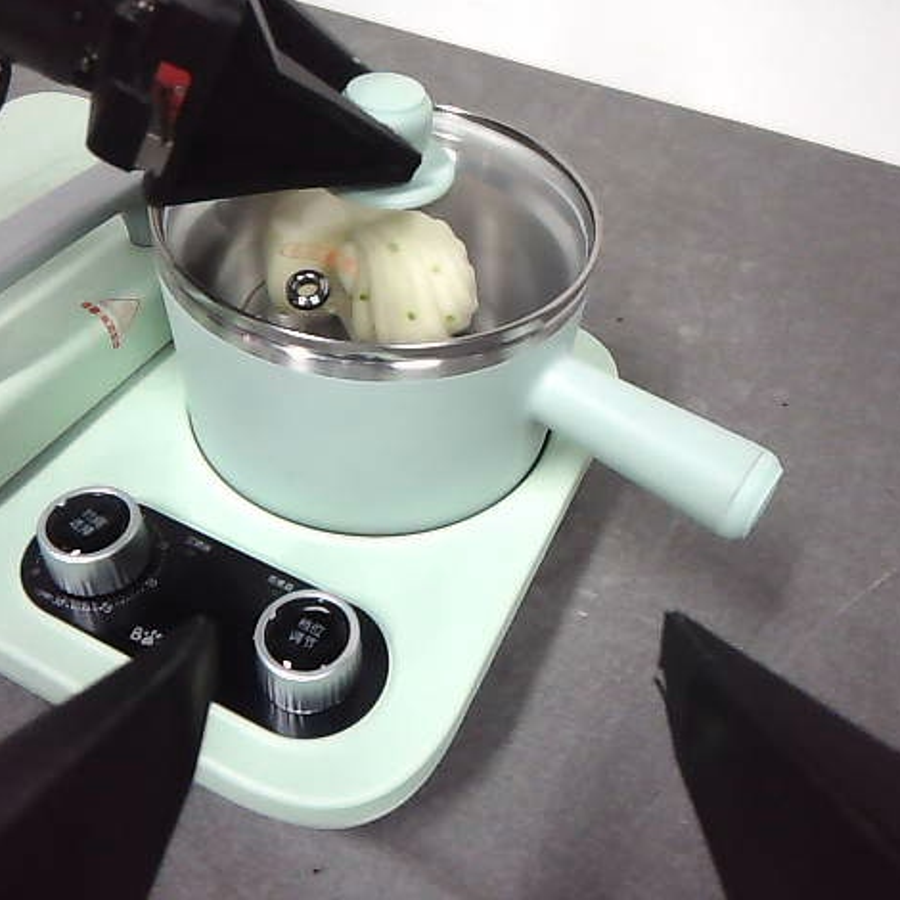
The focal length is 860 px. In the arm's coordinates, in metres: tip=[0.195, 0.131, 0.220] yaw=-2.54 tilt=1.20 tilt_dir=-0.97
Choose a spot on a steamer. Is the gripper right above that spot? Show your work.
Steamer: at (366, 410)
Where the gripper would land: below the picture
Gap right in the picture ~ -0.023 m
Gap up in the picture ~ 0.136 m
Picture right, in the arm's axes = (cos(yaw), sin(yaw)) = (cos(-2.54), sin(-2.54)) = (-0.824, -0.566)
Picture up, in the arm's axes = (-sin(yaw), cos(yaw)) = (0.566, -0.824)
Move = gap right * picture right + gap up * picture up = -0.023 * (-0.824, -0.566) + 0.136 * (0.566, -0.824) = (0.096, -0.099) m
New position = tip + move = (0.195, 0.131) + (0.096, -0.099) = (0.291, 0.032) m
Distance to move = sqrt(0.096**2 + (-0.099)**2) = 0.138 m
Lined up (within 0.02 m)? 0.138 >= 0.02, so no
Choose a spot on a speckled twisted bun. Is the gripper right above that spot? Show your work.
Speckled twisted bun: at (405, 269)
Where the gripper would land: below the picture
Gap right in the picture ~ -0.013 m
Gap up in the picture ~ 0.198 m
Picture right, in the arm's axes = (cos(yaw), sin(yaw)) = (cos(-2.54), sin(-2.54)) = (-0.824, -0.566)
Picture up, in the arm's axes = (-sin(yaw), cos(yaw)) = (0.566, -0.824)
Move = gap right * picture right + gap up * picture up = -0.013 * (-0.824, -0.566) + 0.198 * (0.566, -0.824) = (0.123, -0.156) m
New position = tip + move = (0.195, 0.131) + (0.123, -0.156) = (0.318, -0.025) m
Distance to move = sqrt(0.123**2 + (-0.156)**2) = 0.199 m
Lined up (within 0.02 m)? 0.199 >= 0.02, so no
